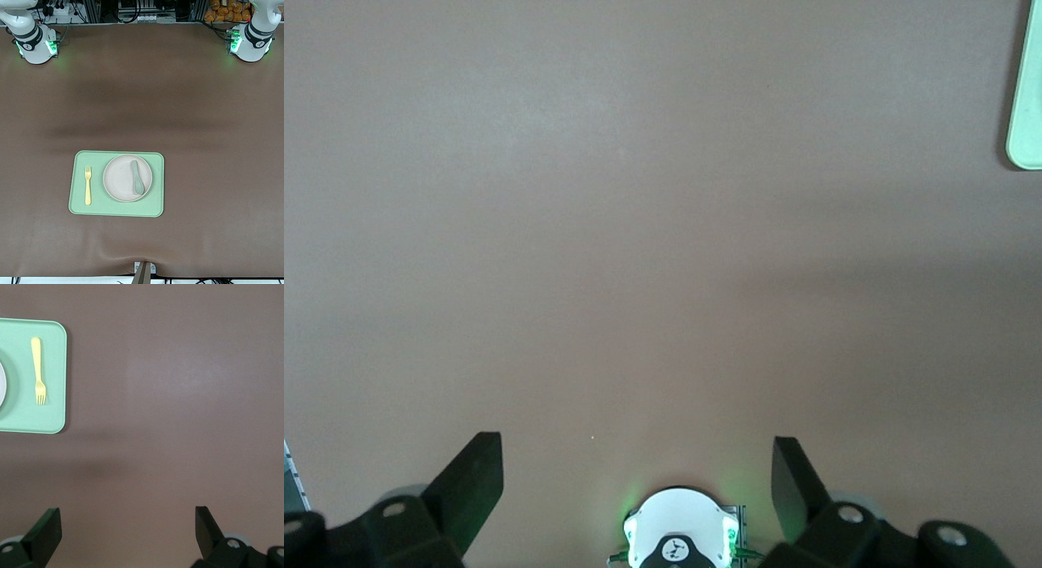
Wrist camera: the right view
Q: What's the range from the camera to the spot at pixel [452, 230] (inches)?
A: 25.0 inches
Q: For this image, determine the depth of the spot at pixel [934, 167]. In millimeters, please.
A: 575 millimeters
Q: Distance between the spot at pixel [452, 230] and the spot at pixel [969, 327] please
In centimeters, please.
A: 73.3 centimeters
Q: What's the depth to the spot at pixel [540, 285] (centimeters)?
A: 65.1 centimeters
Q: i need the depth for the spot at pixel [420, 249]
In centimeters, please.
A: 64.6 centimeters
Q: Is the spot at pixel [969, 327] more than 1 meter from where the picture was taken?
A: no
